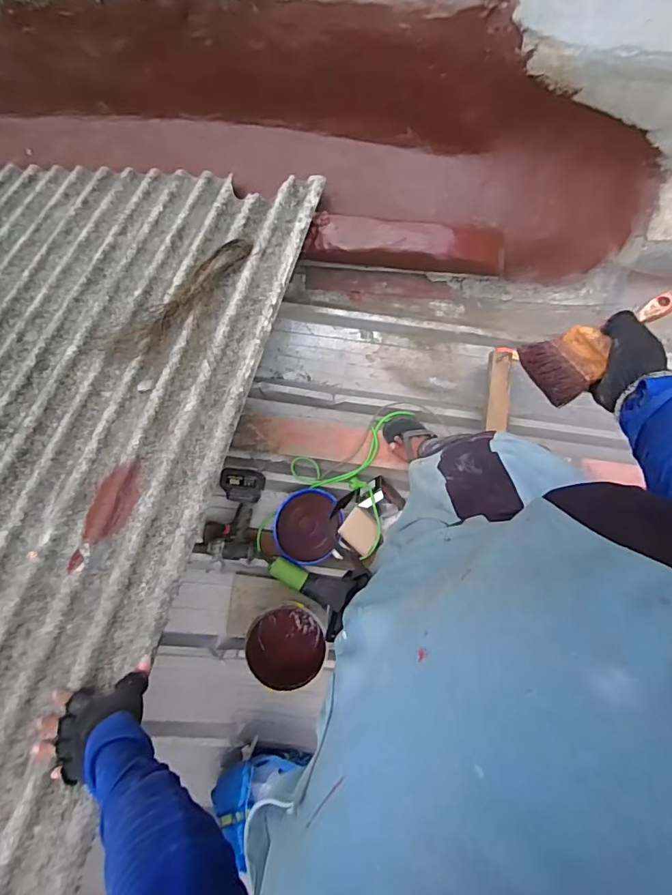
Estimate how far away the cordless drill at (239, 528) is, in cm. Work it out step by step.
Edges: (237, 467), (227, 559)
Actual size ≈ 26.2 cm
Apparent size = √((237 − 227)² + (559 − 467)²) = 93 px
Focal length ≈ 480 px
Depth = focal length × actual size ÷ apparent size = 480 × 26.2 ÷ 93 = 135.2 cm
